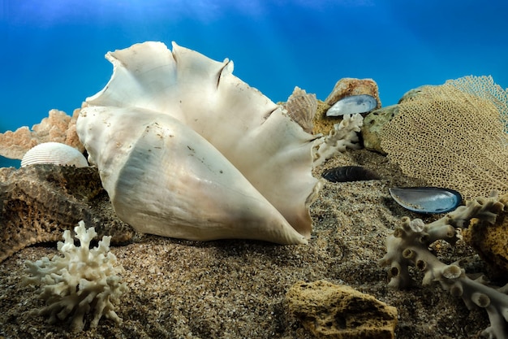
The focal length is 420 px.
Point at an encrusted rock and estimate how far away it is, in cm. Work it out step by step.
Pixel: (376, 127)
Edge pixels: (367, 149), (387, 106)
Size in the image = √((387 - 367)² + (149 - 106)²) = 47 px
Physical size ≈ 5.6 cm
Distance = focal length × physical size / size in the image = 420 × 5.6 / 47 = 50.0 cm
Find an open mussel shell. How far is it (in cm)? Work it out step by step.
Pixel: (427, 199)
Edge pixels: (391, 195), (461, 202)
Size in the image = √((461 - 391)² + (202 - 195)²) = 70 px
Physical size ≈ 5.9 cm
Distance = focal length × physical size / size in the image = 420 × 5.9 / 70 = 35.4 cm
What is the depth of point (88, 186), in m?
0.321
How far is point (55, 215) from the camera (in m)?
0.268
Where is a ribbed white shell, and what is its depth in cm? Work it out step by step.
Pixel: (54, 155)
Edge pixels: (24, 154), (85, 158)
Size in the image = √((85 - 24)² + (158 - 154)²) = 61 px
Physical size ≈ 6.0 cm
Distance = focal length × physical size / size in the image = 420 × 6.0 / 61 = 41.3 cm
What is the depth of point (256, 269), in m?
0.259
